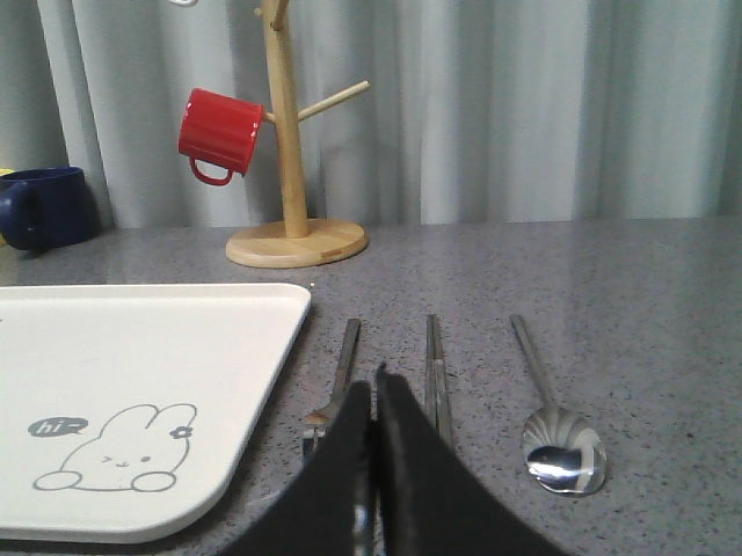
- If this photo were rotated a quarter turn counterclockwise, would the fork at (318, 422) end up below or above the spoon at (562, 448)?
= below
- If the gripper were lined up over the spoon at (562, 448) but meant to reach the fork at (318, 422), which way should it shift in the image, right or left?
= left
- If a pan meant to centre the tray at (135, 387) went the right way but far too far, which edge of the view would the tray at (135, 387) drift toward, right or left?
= right
